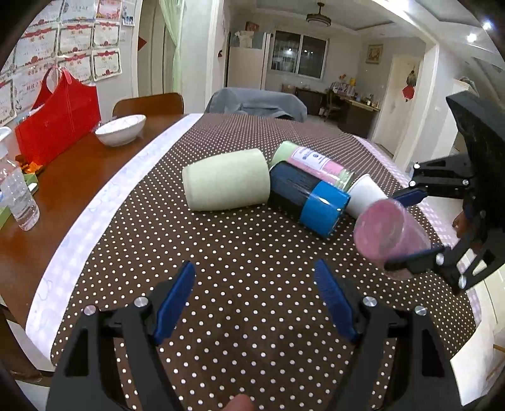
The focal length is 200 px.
> To stop the pale green cup at (227, 185) from being pushed sideways into the blue cup at (309, 198), which side of the pale green cup at (227, 185) should a stopper go on, right or left, as the camera sees it? Return JSON.
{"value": "right"}
> Moving the pink-and-green labelled cup at (312, 163) only sideways to close the gap with the pale green cup at (227, 185), does it go left or right? Return JSON.
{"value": "left"}
> Swinging the camera right or left: which one points it more away from the white bowl at (121, 130)? Return JSON.
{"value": "right"}
> Was the camera aimed too far left to have the white cup at (366, 196) centred? Return JSON.
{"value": "yes"}
